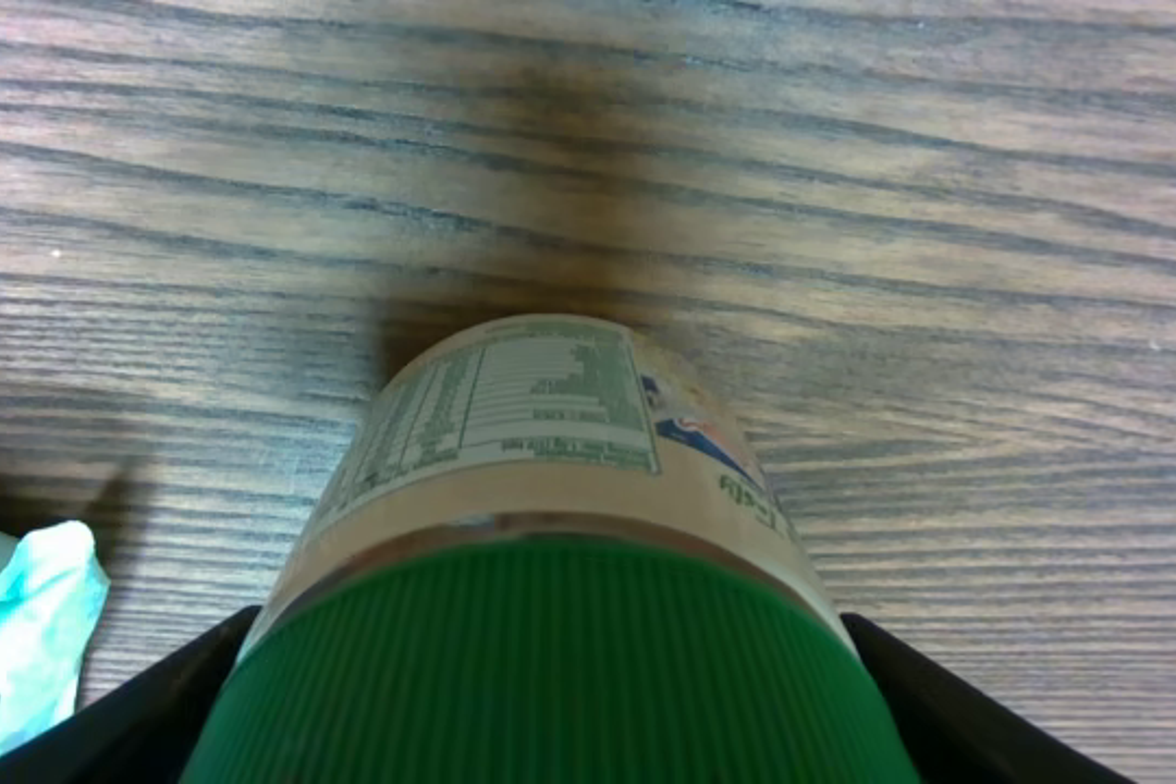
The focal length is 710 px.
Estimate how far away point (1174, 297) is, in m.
0.113
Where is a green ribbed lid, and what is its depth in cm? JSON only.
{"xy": [528, 660], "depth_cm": 5.4}
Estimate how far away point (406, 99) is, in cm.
10.0
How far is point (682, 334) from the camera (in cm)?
11.5
